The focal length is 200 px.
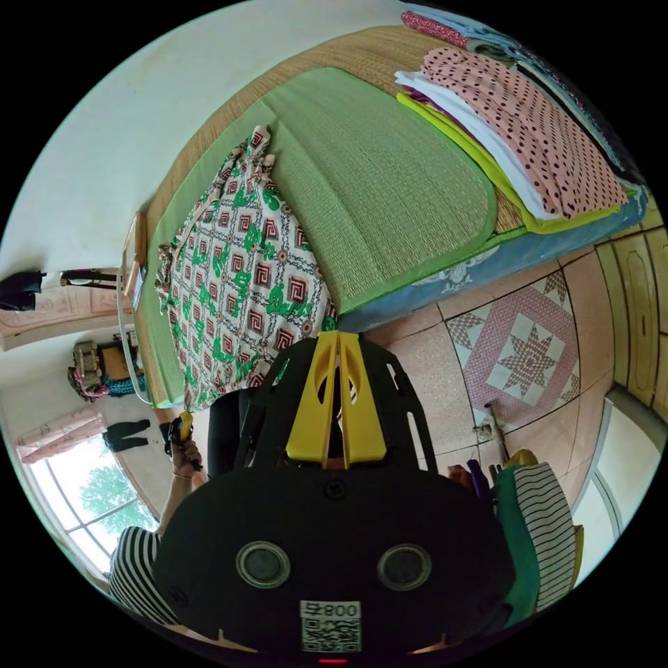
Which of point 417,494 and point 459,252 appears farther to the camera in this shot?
point 459,252

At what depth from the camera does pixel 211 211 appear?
0.402 metres

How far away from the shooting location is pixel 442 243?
0.754 feet

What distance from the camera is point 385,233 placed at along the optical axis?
0.258m

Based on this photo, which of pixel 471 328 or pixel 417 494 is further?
pixel 471 328

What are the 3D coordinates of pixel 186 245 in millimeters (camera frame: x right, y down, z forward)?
(-474, -300, 470)

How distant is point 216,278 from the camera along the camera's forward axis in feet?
1.367

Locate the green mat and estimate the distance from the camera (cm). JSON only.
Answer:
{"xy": [389, 175], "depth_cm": 24.0}

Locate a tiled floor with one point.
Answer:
[529,355]

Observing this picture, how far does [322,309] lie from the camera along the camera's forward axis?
309 mm

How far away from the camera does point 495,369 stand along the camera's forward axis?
72.0 centimetres

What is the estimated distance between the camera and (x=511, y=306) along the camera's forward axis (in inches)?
25.75

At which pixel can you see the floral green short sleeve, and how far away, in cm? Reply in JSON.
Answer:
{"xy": [244, 271], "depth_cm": 37.3}

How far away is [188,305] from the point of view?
0.501 metres

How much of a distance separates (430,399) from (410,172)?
0.914m

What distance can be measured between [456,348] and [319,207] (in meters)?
0.804

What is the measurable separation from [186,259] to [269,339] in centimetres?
43.9

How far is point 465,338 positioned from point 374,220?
743mm

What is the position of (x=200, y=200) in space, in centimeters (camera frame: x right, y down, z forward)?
(-41.1, -42.3, 41.4)

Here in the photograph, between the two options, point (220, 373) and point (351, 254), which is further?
point (220, 373)
